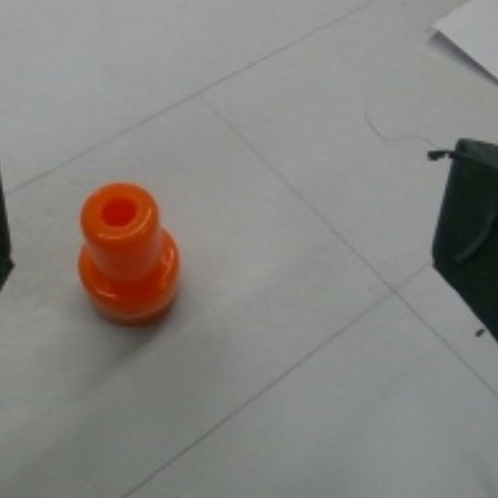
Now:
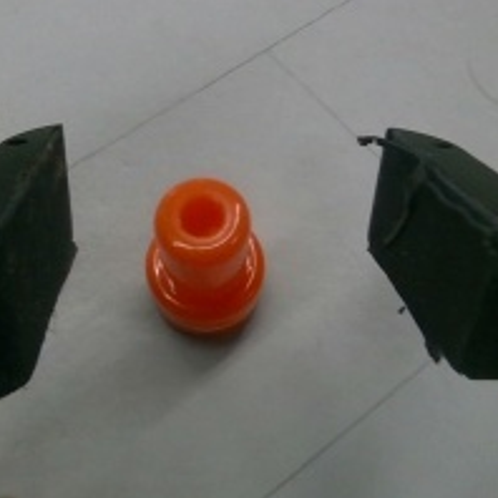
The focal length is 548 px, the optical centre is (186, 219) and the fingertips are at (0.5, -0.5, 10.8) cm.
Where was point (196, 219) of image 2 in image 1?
[114, 214]
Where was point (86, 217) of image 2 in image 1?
[33, 227]
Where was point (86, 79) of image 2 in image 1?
[43, 112]
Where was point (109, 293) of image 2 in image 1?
[49, 289]
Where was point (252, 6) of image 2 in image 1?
[189, 57]
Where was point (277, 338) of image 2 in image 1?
[192, 327]
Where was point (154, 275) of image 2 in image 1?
[85, 271]
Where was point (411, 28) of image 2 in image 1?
[320, 80]
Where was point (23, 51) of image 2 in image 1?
out of view
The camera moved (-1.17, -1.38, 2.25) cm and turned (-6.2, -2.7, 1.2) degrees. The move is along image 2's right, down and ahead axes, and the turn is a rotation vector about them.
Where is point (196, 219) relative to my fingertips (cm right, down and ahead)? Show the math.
In image 1: (114, 214)
Lens distortion: small
Corrected for the turn = (114, 214) rotated by (6.2, 2.7, -1.2) degrees = (139, 156)
Shift in y = 156 − 219 = -63 px
Pixels from centre = 156 − 219 = -63 px
Depth = (focal length × move down − pixels from centre × move ahead) ÷ shift = (548 × (-1.38) − (-63) × 2.25) ÷ (-63) = (-756.24 − (-141.75)) ÷ (-63) = -614.49 ÷ (-63) = 9.8 cm
Right of the camera = (x − centre x) × depth ÷ focal length = (196 − 186) × 9.8 ÷ 548 = 0.2 cm
Down from the camera = (y − centre y) × depth ÷ focal length = (219 − 219) × 9.8 ÷ 548 = 0.0 cm
From the fingertips = (right, down, depth) − fingertips = (0.2, 0.0, 9.8) − (0.5, -0.5, 10.8) = (-0.3, 0.5, -1.0) cm
Is that point where the fingertips would close? yes
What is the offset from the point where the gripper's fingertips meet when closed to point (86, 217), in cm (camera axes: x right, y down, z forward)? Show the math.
In image 1: (33, 227)
Lens distortion: small
Corrected for the turn = (33, 227) rotated by (6.2, 2.7, -1.2) degrees = (60, 171)
Shift in y = 171 − 217 = -46 px
Pixels from centre = 171 − 219 = -48 px
Depth = (focal length × move down − pixels from centre × move ahead) ÷ shift = (548 × (-1.38) − (-48) × 2.25) ÷ (-46) = (-756.24 − (-108)) ÷ (-46) = -648.24 ÷ (-46) = 14.1 cm
Right of the camera = (x − centre x) × depth ÷ focal length = (86 − 186) × 14.1 ÷ 548 = -2.6 cm
Down from the camera = (y − centre y) × depth ÷ focal length = (217 − 219) × 14.1 ÷ 548 = -0.1 cm
From the fingertips = (right, down, depth) − fingertips = (-2.6, -0.1, 14.1) − (0.5, -0.5, 10.8) = (-3.1, 0.4, 3.3) cm
Is that point where the fingertips would close? no
